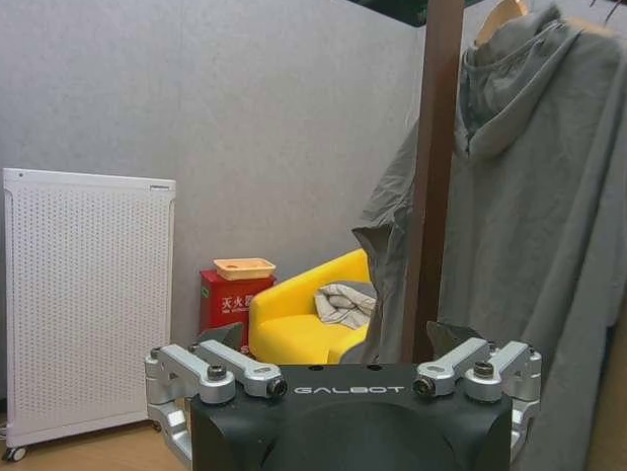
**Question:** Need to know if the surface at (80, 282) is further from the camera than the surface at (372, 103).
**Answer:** no

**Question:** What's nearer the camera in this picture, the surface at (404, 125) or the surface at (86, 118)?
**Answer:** the surface at (86, 118)

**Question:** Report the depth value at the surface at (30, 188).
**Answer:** 1.32 m

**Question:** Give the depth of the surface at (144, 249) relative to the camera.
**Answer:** 1.53 m

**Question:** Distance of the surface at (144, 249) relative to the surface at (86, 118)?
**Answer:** 0.67 m

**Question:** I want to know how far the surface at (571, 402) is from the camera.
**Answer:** 0.38 m

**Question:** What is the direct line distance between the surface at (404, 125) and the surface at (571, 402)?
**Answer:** 2.44 m

